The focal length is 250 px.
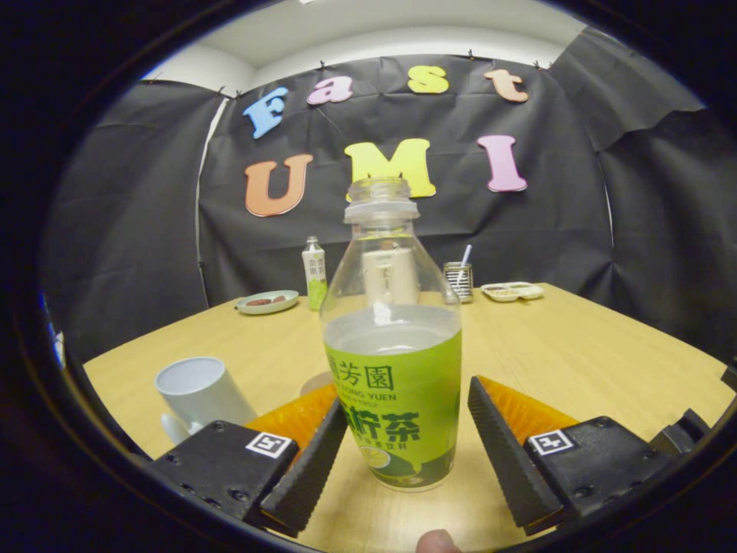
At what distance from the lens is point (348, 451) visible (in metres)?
0.16

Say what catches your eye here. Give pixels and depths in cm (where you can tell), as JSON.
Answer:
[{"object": "green plate", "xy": [267, 301]}, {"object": "round tan coaster", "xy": [313, 381], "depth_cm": 28.2}, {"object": "small green-labelled bottle", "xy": [313, 273], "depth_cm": 62.8}, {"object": "white cup", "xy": [200, 393]}, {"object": "straw", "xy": [467, 254], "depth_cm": 66.3}, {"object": "wooden table", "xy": [590, 361], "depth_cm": 18.9}]

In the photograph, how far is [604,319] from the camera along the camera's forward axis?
27.1 centimetres

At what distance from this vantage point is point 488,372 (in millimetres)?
243

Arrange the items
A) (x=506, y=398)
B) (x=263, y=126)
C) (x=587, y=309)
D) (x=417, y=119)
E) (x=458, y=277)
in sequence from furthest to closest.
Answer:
(x=263, y=126) > (x=417, y=119) > (x=458, y=277) > (x=587, y=309) > (x=506, y=398)

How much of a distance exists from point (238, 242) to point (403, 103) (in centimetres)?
95.4

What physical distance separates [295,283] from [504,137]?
3.311 feet

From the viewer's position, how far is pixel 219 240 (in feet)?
3.22

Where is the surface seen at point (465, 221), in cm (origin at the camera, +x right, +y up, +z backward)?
(31.8, 21.4, -76.2)

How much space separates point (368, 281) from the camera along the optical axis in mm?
102

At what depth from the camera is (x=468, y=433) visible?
0.15 m

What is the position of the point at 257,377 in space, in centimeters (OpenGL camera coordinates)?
(-16.6, -16.0, -30.0)

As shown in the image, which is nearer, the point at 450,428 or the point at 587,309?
the point at 450,428

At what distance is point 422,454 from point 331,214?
34.30 inches

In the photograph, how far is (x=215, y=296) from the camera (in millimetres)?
1022

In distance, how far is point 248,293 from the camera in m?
0.98

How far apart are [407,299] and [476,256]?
2.488ft

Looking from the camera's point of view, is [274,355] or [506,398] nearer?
[506,398]
